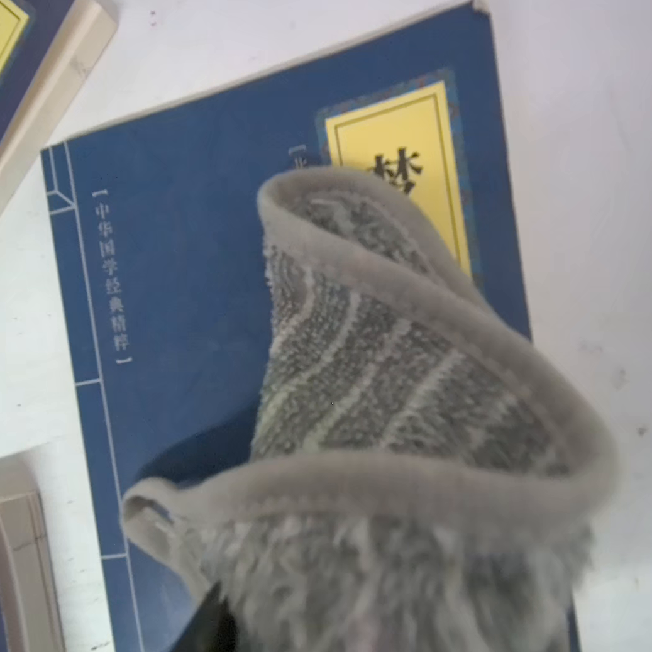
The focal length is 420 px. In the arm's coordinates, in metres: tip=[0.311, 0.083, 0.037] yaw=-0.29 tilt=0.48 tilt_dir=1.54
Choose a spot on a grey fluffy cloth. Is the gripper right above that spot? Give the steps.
Grey fluffy cloth: at (410, 630)
Where the gripper would land: (324, 550)
Gap right in the picture ~ 0.019 m
Gap up in the picture ~ 0.016 m (as if seen from straight overhead; perspective puts the point's pixel below the landing spot)
Picture right, in the arm's axes = (cos(yaw), sin(yaw)) = (cos(-0.29), sin(-0.29)) = (0.958, -0.286)
Picture up, in the arm's axes = (-sin(yaw), cos(yaw)) = (0.286, 0.958)
Move = gap right * picture right + gap up * picture up = 0.019 * (0.958, -0.286) + 0.016 * (0.286, 0.958) = (0.023, 0.010) m
Goal = tip + move = (0.311, 0.083) + (0.023, 0.010) = (0.334, 0.093) m
Distance to move = sqrt(0.023**2 + 0.010**2) = 0.025 m
Lined up (within 0.02 m)? 0.025 >= 0.02, so no
